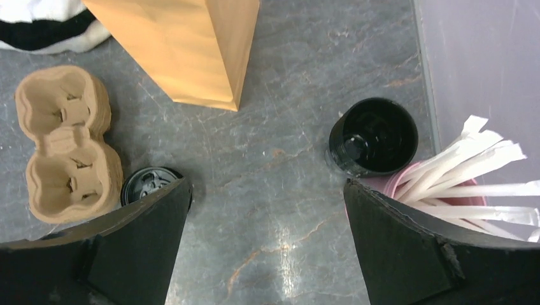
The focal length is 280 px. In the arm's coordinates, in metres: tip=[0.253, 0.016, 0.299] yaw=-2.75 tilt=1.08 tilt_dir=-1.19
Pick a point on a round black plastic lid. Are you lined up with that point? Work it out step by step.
Round black plastic lid: pixel (149, 179)
Spot straight below the gripper: (266, 199)
Gap right in the picture ≈ -0.170 m
Gap up in the picture ≈ 0.028 m
Picture right, in the arm's axes = (cos(yaw), sin(yaw)) = (cos(-2.75), sin(-2.75)) = (-0.924, -0.382)
Picture up, in the arm's axes = (-sin(yaw), cos(yaw)) = (0.382, -0.924)
Move = gap right × picture right + gap up × picture up = -0.170 × (-0.924, -0.382) + 0.028 × (0.382, -0.924) = (0.168, 0.039) m
New position = tip + move = (0.253, 0.016) + (0.168, 0.039) = (0.421, 0.055) m
Length of the move = √(0.168² + 0.039²) = 0.172 m
Lined up (within 0.02 m)? 0.172 ≥ 0.02, so no
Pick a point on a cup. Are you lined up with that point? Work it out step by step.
Cup: pixel (374, 135)
Spot straight below the gripper: (266, 199)
Gap right in the picture ≈ 0.150 m
Gap up in the picture ≈ 0.085 m
Picture right, in the arm's axes = (cos(yaw), sin(yaw)) = (cos(-2.75), sin(-2.75)) = (-0.924, -0.382)
Picture up, in the arm's axes = (-sin(yaw), cos(yaw)) = (0.382, -0.924)
Move = gap right × picture right + gap up × picture up = 0.150 × (-0.924, -0.382) + 0.085 × (0.382, -0.924) = (-0.106, -0.136) m
New position = tip + move = (0.253, 0.016) + (-0.106, -0.136) = (0.147, -0.120) m
Length of the move = √((-0.106)² + (-0.136)²) = 0.172 m
Lined up (within 0.02 m)? 0.172 ≥ 0.02, so no
